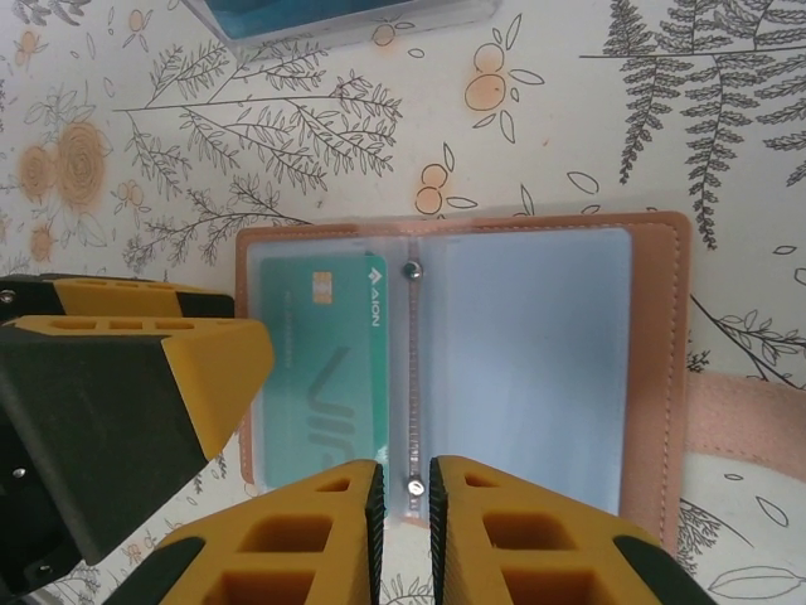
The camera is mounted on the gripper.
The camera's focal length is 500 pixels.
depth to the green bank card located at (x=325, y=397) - 6.8 in
